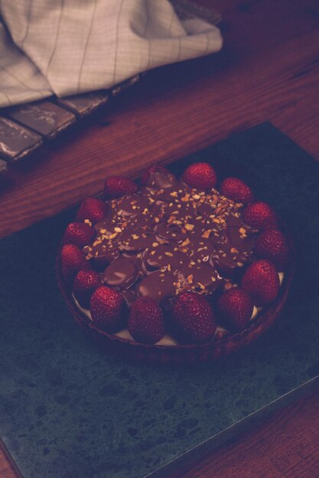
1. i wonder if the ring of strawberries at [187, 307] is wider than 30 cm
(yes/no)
no
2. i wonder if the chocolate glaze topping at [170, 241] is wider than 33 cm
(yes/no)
no
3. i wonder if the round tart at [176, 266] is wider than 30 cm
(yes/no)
no
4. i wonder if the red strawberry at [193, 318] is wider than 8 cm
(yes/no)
no
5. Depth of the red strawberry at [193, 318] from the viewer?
approximately 0.742 m
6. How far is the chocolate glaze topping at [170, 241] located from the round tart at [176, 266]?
approximately 0.028 m
